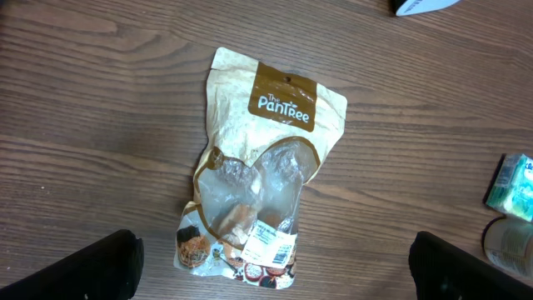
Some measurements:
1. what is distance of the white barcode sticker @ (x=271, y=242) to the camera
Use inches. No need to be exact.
10 in
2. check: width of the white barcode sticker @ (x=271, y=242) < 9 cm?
Yes
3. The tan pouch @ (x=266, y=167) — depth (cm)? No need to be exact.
26 cm
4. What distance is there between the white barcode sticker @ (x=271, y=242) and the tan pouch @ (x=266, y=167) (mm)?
75 mm
